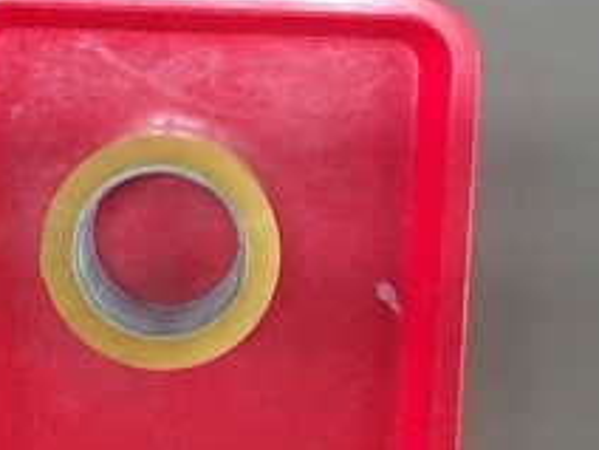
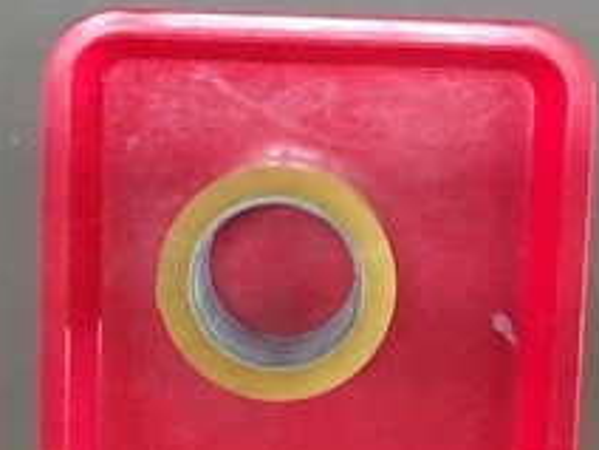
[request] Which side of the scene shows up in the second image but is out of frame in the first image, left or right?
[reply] left
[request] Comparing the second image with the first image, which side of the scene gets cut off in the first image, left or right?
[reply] left
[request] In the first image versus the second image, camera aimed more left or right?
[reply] right
